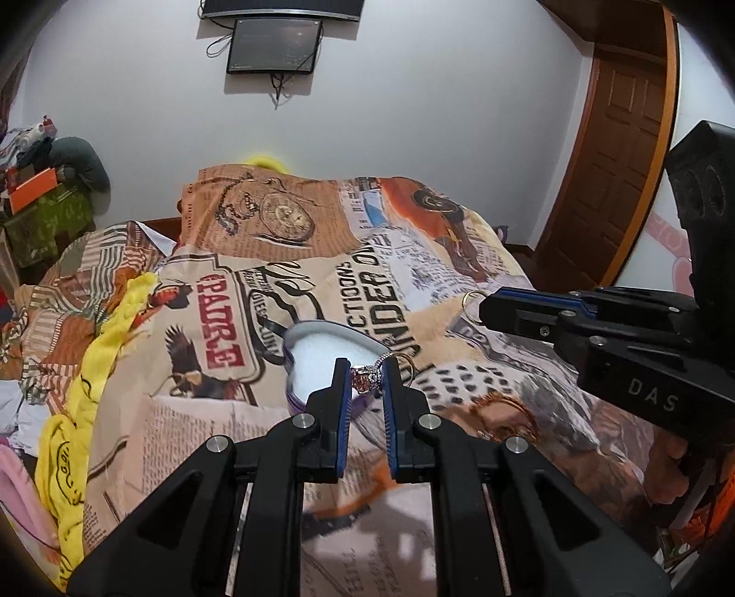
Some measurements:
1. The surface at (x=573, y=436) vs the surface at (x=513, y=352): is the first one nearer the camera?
yes
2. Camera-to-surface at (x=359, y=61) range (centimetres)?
approx. 100.6 centimeters
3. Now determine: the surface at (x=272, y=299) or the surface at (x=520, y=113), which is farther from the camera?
the surface at (x=520, y=113)
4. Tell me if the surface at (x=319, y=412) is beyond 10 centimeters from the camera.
no
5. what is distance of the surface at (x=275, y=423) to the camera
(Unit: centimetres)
approx. 20.7 centimeters
